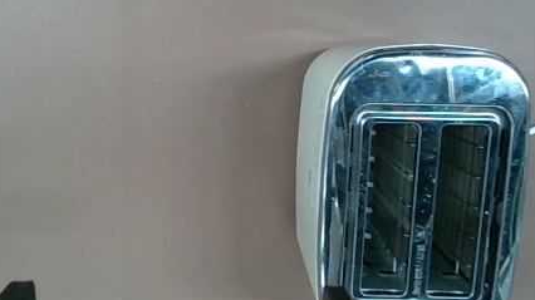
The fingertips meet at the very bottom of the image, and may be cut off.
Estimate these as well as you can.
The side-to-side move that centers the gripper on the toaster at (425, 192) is 6.7 in to the right.
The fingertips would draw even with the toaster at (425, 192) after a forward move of 7.8 in.
